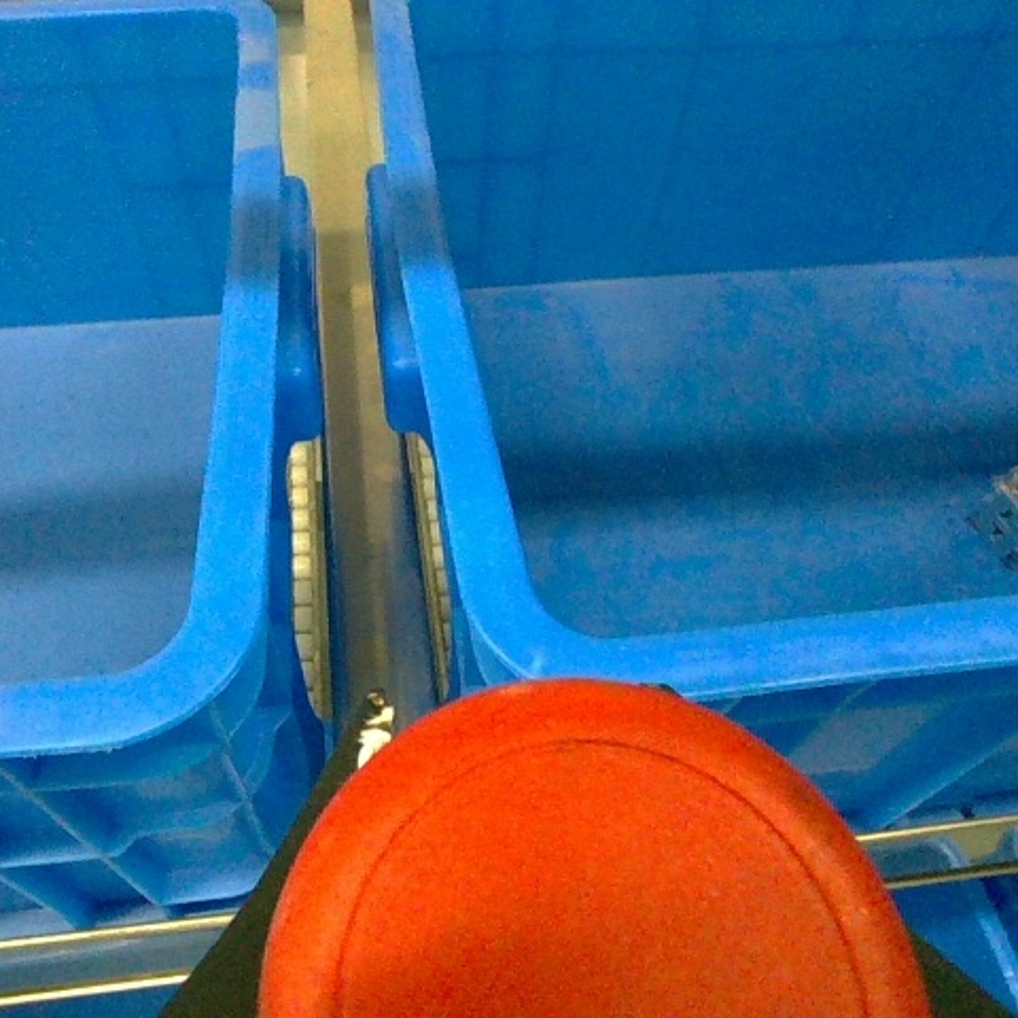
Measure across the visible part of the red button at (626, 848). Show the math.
Physical span ≈ 4.2 cm
Edges: (300, 848), (862, 848)
Span in the image = 862 - 300 = 562 px
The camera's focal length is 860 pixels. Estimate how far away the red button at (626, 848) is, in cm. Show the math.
Depth = focal length × physical span / span in the image = 860 × 4.2 / 562 = 6.4 cm
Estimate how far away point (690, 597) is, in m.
0.36
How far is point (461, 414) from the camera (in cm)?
19.8
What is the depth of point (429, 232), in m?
0.24
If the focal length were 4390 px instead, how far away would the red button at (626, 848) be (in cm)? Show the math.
Depth = focal length × physical span / span in the image = 4390 × 4.2 / 562 = 32.8 cm
